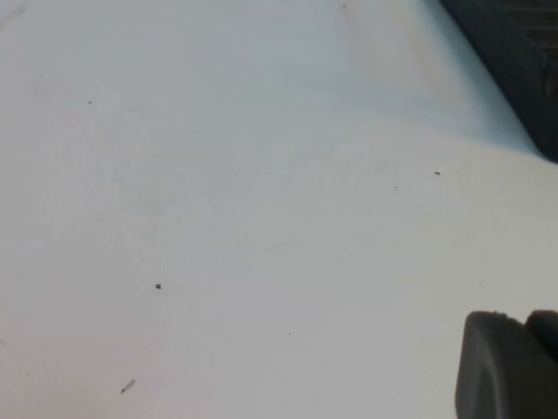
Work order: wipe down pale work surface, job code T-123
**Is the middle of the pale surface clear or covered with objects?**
Clear, apart from small specks

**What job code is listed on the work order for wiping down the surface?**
The job code listed is T-123.

**Distance of the point at column 507, row 76 from the lens? Tell me briefly.**
Roughly 45.2 cm from the viewpoint.

**I'm trying to figure out how much farther back the point @ column 532, row 72 is than the point at column 404, row 310. Any idea? Tell me briefly.**
Just about 11.8 cm.

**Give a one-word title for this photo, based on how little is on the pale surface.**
Emptiness

**how far away is the point at column 529, row 287 from the camera in this shot
Tell me briefly.**
Somewhere near 31.4 cm.

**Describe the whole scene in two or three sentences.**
A pale, mostly bare surface with a few small dark specks and marks fills most of the view. Part of a dark object with a ridged or slatted interior shows in the upper right corner. Dark gripper fingers are visible in the lower right corner.

